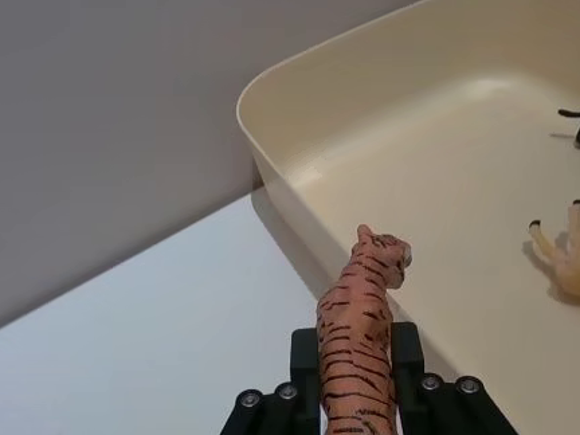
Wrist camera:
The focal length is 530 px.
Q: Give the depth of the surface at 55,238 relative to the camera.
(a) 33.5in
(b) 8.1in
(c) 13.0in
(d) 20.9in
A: c
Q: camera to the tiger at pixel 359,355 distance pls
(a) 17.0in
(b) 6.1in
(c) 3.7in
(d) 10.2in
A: b
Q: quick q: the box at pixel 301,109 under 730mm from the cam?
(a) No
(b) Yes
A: b
